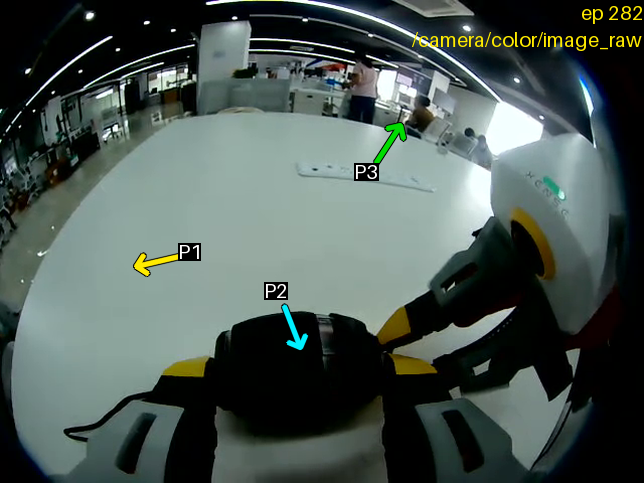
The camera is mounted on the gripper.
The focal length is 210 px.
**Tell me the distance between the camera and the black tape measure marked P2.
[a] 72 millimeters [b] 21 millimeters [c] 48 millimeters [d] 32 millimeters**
a

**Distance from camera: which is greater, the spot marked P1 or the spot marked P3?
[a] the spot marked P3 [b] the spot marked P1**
a

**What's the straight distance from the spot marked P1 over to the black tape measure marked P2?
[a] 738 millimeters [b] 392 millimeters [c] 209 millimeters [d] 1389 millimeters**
c

